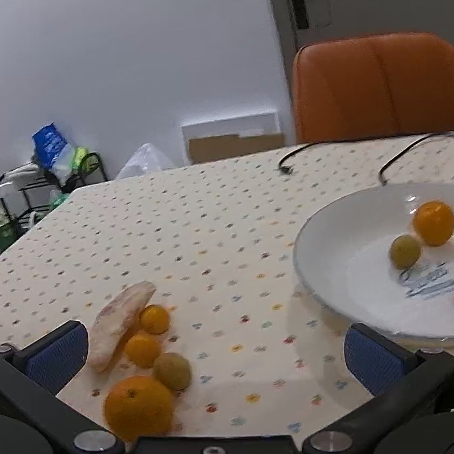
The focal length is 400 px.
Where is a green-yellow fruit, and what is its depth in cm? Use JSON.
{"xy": [171, 367], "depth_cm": 24.5}
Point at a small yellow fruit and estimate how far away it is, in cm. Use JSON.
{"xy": [153, 316], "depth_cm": 29.4}
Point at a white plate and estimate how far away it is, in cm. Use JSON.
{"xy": [342, 246], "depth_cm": 32.5}
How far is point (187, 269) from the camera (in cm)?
38.0
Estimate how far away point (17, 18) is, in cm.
170.3
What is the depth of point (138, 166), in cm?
174.8
